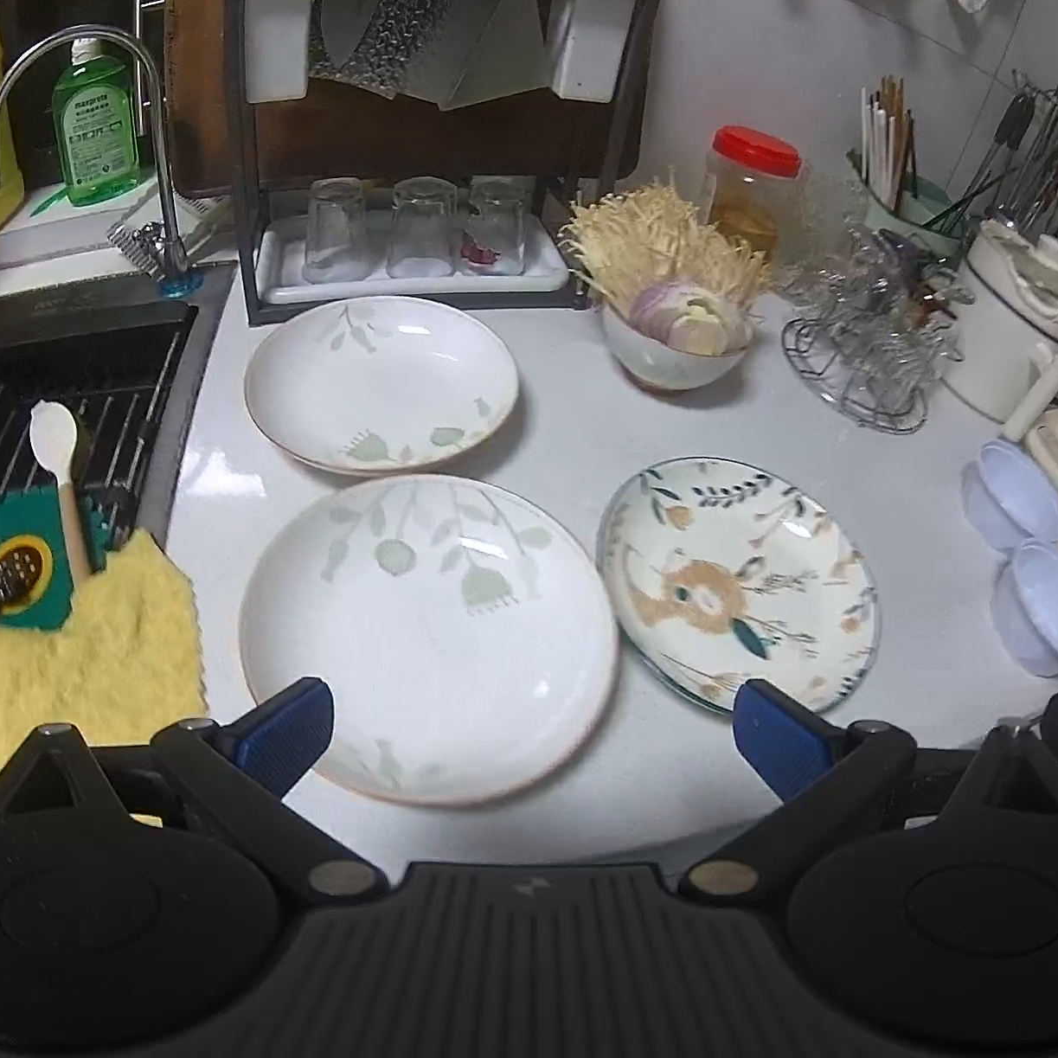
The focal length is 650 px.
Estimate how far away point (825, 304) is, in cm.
53.9
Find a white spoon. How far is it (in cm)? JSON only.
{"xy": [53, 431], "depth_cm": 43.5}
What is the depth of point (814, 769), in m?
0.103
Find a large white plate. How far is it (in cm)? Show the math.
Pixel: (457, 626)
Opposite edges: (240, 640), (616, 640)
Apparent span = 616 − 240 = 376 px
Actual span ≈ 18.5 cm
Depth = focal length × actual span ÷ apparent span = 650 × 18.5 ÷ 376 = 32.0 cm
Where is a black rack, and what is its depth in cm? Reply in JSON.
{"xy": [250, 193], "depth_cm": 39.1}
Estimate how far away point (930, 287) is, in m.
0.490
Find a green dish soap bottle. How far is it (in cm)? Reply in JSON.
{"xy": [92, 99], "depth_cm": 41.8}
